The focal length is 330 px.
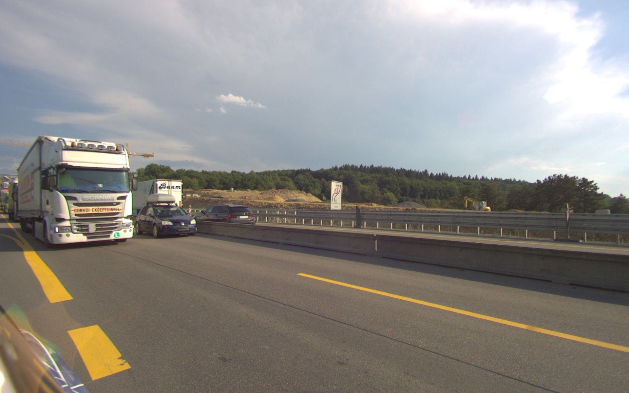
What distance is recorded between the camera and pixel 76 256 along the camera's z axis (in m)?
9.38

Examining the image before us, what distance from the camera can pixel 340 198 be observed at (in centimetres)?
2401

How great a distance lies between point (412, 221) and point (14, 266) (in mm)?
16646

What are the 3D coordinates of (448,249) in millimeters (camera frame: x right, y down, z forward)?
(3138, 1188, 7358)

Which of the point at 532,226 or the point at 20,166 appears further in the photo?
the point at 20,166

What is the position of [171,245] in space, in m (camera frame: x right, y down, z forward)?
(-5.05, 1.77, 11.93)

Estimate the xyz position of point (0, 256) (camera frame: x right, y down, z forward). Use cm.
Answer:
(-914, 176, 965)

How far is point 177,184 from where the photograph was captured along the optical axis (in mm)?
32126

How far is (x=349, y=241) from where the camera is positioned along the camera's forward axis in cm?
953

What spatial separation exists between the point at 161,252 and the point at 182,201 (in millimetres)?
23747

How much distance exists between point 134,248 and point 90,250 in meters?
1.27

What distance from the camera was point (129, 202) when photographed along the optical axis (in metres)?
12.3

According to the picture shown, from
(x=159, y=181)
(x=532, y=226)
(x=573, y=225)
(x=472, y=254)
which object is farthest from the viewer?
(x=159, y=181)

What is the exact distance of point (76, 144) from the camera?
13.5 meters

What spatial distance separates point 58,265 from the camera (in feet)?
26.9

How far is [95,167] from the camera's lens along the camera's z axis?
37.9 ft

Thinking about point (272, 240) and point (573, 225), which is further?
point (573, 225)

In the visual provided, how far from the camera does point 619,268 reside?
532 centimetres

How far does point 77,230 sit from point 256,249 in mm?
6173

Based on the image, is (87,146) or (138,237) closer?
(87,146)

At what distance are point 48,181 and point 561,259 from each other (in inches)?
566

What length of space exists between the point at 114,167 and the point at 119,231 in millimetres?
2300

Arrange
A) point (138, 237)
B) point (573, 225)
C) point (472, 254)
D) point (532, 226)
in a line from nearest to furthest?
point (472, 254) → point (573, 225) → point (532, 226) → point (138, 237)
